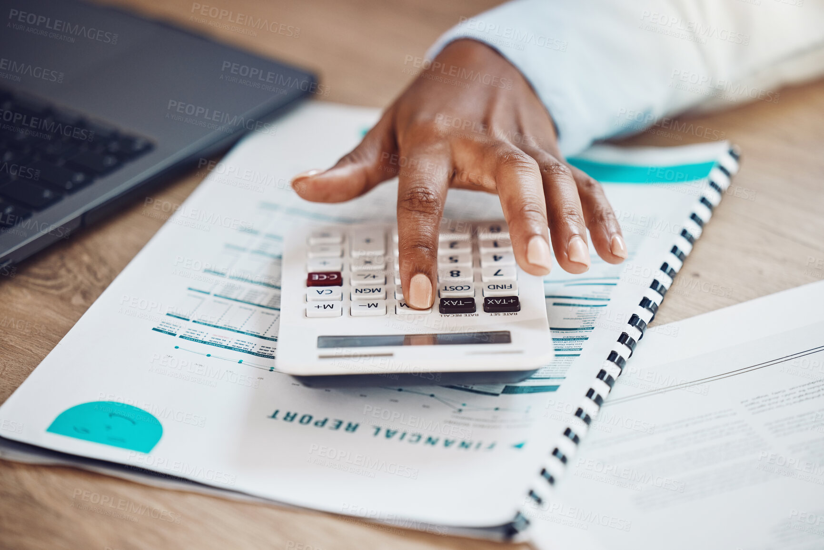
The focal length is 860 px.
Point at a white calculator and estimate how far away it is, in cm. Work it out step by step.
Location: (398, 335)
Endpoints: (282, 303), (546, 320)
Apparent span = sqrt((546 - 282)**2 + (320 - 303)**2) = 265 px
Real span ~ 11.8 cm
Depth = focal length * real span / apparent span = 860 * 11.8 / 265 = 38.3 cm
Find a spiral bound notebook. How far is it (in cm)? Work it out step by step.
Location: (632, 327)
Endpoints: (517, 528), (738, 149)
Apparent span = sqrt((738 - 517)**2 + (528 - 149)**2) = 439 px
Real span ~ 19.9 cm
Depth = focal length * real span / apparent span = 860 * 19.9 / 439 = 39.0 cm
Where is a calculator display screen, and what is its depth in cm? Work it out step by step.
Location: (414, 339)
Endpoints: (317, 342), (510, 335)
Apparent span = sqrt((510 - 317)**2 + (342 - 335)**2) = 193 px
Real span ~ 8.2 cm
Depth = focal length * real span / apparent span = 860 * 8.2 / 193 = 36.5 cm
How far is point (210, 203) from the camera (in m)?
0.48
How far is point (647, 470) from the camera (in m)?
0.35
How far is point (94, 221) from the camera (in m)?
0.45
